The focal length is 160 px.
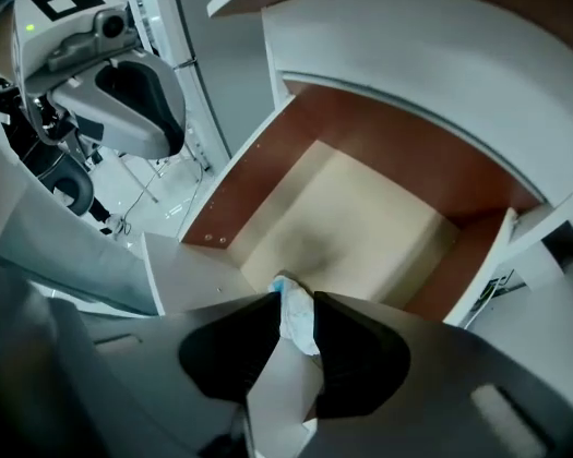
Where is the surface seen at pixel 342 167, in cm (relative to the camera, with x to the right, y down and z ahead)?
(9.0, -10.0, 24.5)

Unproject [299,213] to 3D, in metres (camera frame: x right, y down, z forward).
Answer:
(0.021, -0.026, 0.266)

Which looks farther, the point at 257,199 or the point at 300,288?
the point at 257,199

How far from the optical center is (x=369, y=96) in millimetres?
109

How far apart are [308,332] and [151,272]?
20.9 centimetres

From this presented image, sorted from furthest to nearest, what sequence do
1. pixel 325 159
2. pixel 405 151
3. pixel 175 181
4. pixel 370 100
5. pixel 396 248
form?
pixel 175 181
pixel 325 159
pixel 396 248
pixel 405 151
pixel 370 100

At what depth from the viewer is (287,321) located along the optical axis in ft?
0.720

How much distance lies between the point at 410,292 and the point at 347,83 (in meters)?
0.254

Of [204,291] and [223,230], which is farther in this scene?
[223,230]

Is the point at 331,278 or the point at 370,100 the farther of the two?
the point at 331,278

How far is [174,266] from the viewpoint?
0.194m

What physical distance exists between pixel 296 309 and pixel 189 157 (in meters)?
1.519

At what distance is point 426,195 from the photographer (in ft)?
0.542

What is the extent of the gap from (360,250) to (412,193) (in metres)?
0.109

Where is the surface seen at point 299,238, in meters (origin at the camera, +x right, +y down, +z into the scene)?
(0.021, 0.015, 0.259)

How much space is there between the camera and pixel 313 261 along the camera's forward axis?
243 mm

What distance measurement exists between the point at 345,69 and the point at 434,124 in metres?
0.089

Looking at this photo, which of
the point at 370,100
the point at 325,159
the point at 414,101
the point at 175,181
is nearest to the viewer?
the point at 414,101

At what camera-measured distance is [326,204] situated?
0.247 metres

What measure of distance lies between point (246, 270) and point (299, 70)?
312 millimetres

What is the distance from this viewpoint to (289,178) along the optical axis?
0.286 meters

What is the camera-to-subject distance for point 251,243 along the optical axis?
0.980 feet

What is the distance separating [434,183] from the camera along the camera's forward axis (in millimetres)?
135
